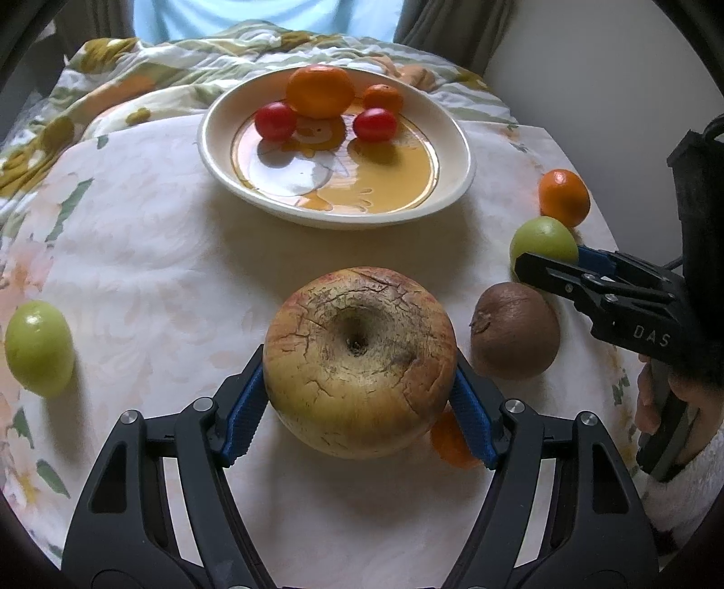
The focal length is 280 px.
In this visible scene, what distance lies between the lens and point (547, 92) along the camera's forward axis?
675 millimetres

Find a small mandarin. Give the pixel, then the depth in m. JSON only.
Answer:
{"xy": [453, 442], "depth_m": 0.099}

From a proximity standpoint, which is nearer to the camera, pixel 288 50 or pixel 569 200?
pixel 569 200

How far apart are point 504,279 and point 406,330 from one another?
0.13 meters

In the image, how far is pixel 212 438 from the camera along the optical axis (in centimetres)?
6.0

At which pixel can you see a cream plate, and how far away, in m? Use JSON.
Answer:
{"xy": [453, 150], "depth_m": 0.195}

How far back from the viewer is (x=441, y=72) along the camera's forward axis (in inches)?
28.53

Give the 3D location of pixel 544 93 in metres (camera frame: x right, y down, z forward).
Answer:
(0.674, -0.678, 0.687)

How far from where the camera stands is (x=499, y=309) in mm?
127

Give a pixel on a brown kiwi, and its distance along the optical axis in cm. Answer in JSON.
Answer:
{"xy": [516, 338], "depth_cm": 12.0}

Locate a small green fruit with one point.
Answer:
(39, 349)

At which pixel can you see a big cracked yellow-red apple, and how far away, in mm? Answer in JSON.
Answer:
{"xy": [360, 360], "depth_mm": 79}

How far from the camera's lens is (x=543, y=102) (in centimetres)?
71.0

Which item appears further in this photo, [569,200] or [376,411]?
[569,200]

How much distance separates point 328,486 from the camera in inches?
4.12

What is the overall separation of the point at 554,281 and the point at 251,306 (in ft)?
0.54

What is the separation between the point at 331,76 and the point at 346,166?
79mm

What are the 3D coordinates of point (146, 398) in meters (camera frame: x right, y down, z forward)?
(-0.111, 0.062, 0.103)

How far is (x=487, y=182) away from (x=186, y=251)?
24.4 cm

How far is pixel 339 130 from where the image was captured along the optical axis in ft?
0.67

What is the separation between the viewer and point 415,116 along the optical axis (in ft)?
0.73

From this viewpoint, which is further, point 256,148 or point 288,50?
point 288,50
